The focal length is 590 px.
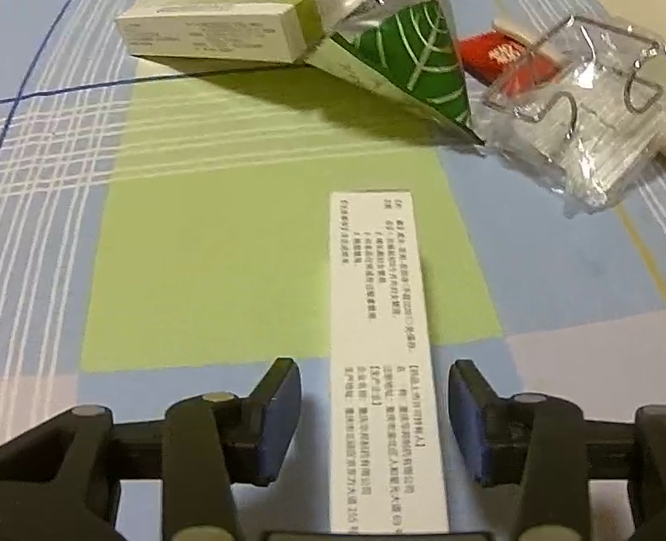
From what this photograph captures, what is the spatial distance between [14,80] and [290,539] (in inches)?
13.18

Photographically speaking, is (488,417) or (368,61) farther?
(368,61)

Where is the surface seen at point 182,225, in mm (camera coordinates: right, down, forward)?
(-61, -18, 235)

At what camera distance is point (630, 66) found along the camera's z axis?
0.738ft

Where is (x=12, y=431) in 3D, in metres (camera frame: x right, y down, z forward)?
(-0.112, 0.057, 0.180)

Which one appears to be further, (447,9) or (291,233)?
(447,9)

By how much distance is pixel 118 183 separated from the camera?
0.251m

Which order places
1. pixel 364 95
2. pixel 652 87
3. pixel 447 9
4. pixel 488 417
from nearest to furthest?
pixel 488 417, pixel 652 87, pixel 364 95, pixel 447 9

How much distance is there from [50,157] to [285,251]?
135 mm

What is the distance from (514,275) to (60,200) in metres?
0.195

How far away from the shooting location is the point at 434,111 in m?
0.245

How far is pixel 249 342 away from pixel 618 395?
0.127m

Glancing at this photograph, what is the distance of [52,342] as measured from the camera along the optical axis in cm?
20.2

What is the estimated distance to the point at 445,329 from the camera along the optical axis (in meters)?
0.201

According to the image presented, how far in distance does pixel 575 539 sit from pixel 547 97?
215 millimetres

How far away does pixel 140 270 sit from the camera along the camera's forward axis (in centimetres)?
22.1

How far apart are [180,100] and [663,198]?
236 millimetres

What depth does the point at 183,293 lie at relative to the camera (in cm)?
21.4

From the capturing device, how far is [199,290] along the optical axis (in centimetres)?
21.5

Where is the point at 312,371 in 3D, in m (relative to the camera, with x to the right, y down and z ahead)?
(-0.007, 0.033, 0.194)

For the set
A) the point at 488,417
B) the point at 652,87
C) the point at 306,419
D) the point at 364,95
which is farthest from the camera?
the point at 364,95

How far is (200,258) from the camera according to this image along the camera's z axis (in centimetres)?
22.5

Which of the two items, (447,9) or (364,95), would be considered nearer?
(364,95)
